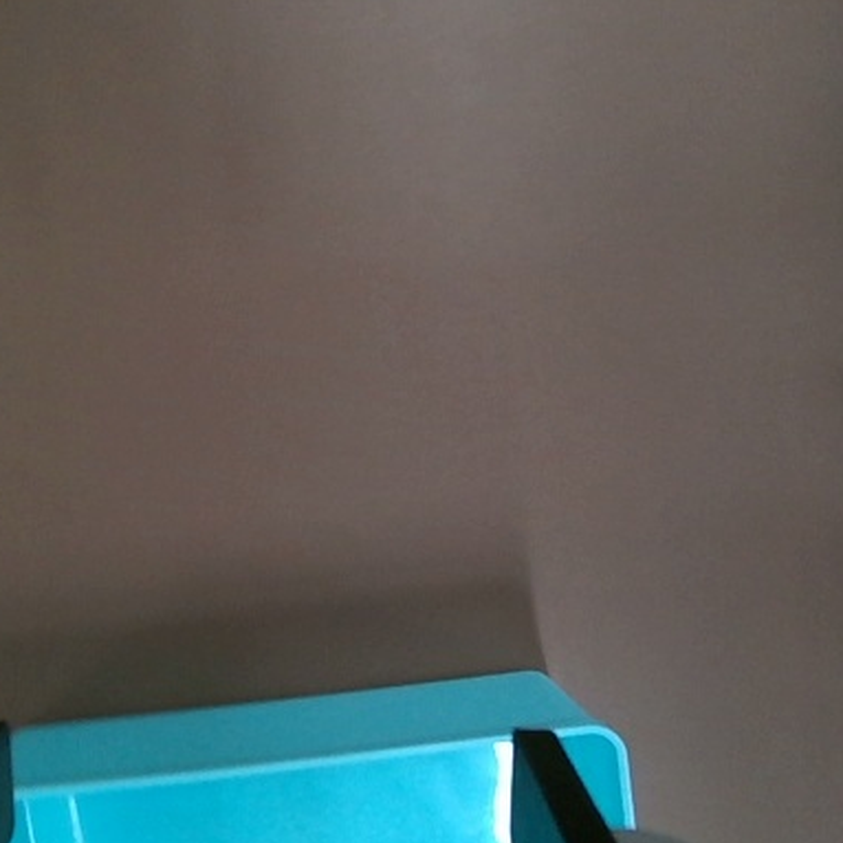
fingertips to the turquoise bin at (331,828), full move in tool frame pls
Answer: 1.7 centimeters to the right / 19.4 centimeters down / 28.9 centimeters forward.
